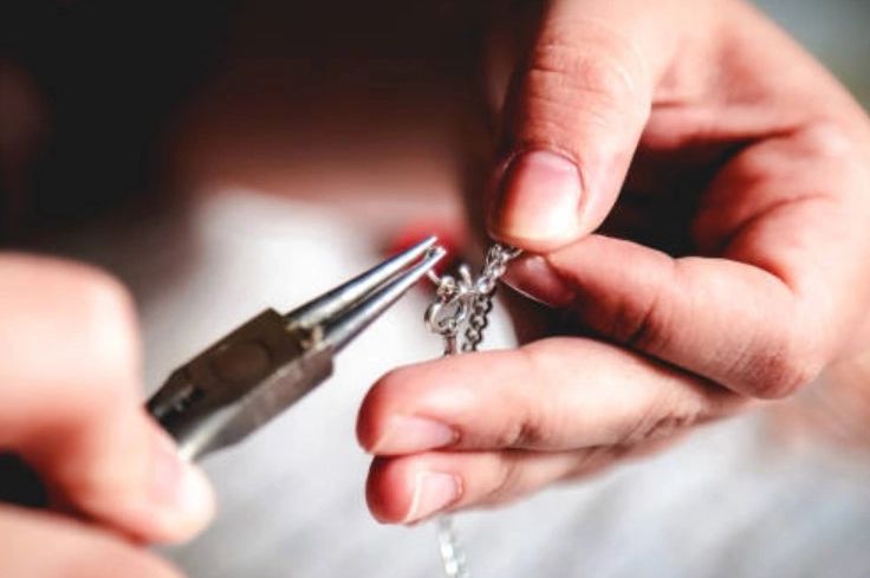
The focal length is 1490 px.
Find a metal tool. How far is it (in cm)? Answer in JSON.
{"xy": [278, 357], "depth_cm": 23.5}
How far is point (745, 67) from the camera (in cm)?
34.5
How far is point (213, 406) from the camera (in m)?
0.23
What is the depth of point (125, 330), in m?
0.20
